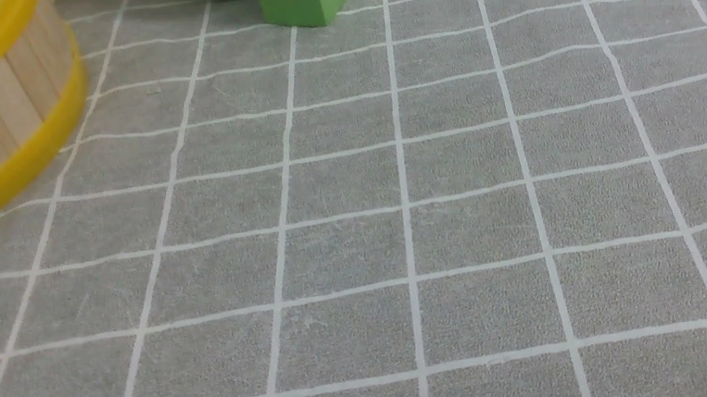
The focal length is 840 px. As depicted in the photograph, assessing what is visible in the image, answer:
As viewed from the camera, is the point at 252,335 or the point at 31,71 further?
the point at 31,71

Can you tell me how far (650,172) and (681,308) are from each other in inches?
2.72

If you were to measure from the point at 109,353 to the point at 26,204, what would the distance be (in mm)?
107

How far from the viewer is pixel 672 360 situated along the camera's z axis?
0.257 meters

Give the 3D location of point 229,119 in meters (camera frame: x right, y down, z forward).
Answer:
(-0.058, -0.037, 0.406)

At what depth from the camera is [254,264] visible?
1.081 feet

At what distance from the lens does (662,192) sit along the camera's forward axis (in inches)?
12.27

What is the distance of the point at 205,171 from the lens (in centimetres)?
38.0

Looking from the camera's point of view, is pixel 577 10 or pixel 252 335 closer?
pixel 252 335

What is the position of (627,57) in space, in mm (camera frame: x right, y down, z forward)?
(127, -65, 379)

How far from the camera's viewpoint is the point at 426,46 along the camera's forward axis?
41.8 cm

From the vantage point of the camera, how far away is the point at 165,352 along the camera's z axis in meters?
0.306

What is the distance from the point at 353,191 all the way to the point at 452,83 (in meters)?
0.080

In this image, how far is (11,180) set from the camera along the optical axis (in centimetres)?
38.9

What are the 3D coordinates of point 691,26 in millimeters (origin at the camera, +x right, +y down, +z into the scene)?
(160, -82, 387)

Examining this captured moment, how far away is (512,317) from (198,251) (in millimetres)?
131

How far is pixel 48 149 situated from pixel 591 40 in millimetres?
258

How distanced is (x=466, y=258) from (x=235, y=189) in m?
0.111

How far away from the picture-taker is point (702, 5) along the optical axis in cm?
39.9

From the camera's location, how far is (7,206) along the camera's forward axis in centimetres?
38.8

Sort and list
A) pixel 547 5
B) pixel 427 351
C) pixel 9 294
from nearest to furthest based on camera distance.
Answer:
pixel 427 351 → pixel 9 294 → pixel 547 5

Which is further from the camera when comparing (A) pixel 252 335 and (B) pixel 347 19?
(B) pixel 347 19

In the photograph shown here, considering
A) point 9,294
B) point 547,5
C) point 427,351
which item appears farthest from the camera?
point 547,5
